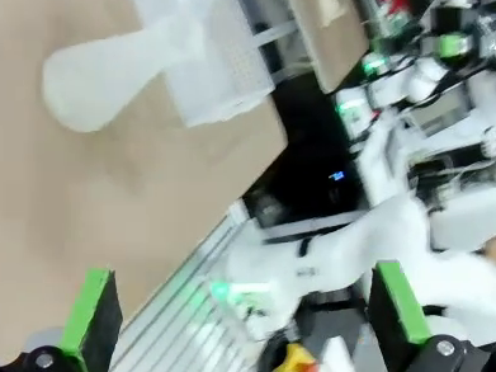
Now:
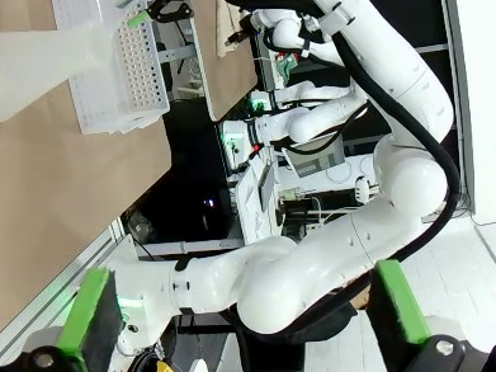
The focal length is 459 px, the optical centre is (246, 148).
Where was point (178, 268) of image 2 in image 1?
[301, 248]
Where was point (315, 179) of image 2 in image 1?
[442, 137]
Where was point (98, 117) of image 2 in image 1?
[198, 108]
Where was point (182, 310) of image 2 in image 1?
[308, 290]
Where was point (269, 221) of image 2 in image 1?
[398, 187]
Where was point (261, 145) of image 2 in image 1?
[381, 109]
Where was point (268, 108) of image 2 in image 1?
[382, 71]
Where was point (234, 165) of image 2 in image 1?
[353, 135]
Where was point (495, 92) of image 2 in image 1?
out of view
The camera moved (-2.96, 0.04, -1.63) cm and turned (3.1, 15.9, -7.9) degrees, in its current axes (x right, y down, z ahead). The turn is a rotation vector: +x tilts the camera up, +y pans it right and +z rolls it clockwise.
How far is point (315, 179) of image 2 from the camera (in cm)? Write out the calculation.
In image 1: (442, 137)
Lens distortion: too large to triangulate
Depth by eye: about 302.7 cm
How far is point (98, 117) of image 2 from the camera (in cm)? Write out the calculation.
In image 1: (198, 108)
Lens distortion: too large to triangulate
Depth by eye: about 65.6 cm
